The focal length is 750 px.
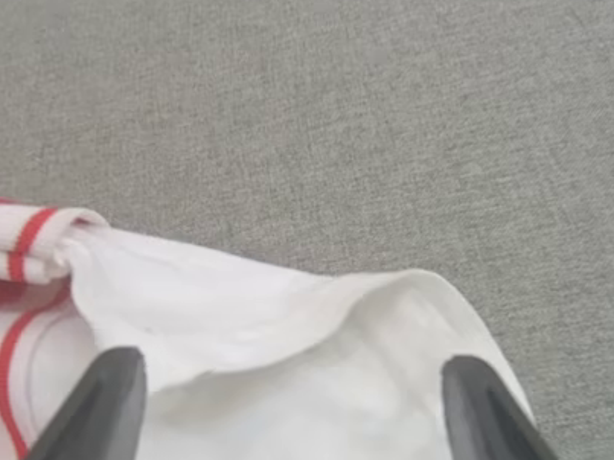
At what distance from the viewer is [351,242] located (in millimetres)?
208

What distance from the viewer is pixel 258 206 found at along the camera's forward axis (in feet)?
0.733

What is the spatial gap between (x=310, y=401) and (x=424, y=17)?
0.148m

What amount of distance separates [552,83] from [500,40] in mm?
26

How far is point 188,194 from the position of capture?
0.764 feet

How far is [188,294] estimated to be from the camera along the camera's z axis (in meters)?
0.174

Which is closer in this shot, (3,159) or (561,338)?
(561,338)

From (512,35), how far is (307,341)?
0.442 feet

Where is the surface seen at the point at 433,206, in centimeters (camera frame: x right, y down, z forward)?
(3.5, -0.6, 20.9)

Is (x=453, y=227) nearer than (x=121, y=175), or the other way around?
(x=453, y=227)

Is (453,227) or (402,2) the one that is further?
(402,2)

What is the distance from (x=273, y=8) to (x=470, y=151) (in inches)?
4.24

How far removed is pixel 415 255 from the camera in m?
0.201

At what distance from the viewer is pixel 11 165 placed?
0.861 ft

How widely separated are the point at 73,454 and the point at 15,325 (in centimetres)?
11.1

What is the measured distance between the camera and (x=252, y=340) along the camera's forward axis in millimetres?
166

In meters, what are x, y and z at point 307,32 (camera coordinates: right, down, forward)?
(0.000, -0.068, 0.271)

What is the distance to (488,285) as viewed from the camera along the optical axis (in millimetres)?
191

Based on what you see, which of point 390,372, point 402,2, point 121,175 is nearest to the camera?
point 390,372

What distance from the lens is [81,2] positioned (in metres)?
0.333

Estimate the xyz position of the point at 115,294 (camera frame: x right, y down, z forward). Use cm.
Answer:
(-4.4, 1.5, 17.0)

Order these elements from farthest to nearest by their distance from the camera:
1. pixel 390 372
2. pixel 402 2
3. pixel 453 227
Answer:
pixel 402 2 > pixel 453 227 > pixel 390 372

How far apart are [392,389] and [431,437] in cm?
1.4
